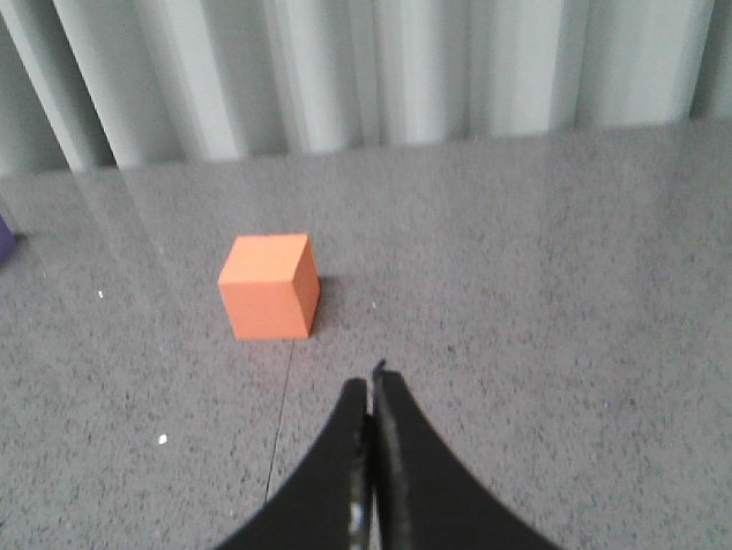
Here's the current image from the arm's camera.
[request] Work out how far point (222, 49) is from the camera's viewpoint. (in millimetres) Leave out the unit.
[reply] 637
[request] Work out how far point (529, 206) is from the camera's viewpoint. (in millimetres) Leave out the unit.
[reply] 571
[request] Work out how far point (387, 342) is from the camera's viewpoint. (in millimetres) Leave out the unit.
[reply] 445
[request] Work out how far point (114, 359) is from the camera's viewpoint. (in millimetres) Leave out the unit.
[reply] 461
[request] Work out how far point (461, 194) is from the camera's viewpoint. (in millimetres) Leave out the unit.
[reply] 601
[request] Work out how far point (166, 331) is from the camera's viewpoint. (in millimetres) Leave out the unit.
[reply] 481
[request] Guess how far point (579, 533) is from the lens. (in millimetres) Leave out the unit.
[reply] 320
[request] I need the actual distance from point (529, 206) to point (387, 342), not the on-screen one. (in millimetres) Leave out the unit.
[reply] 229
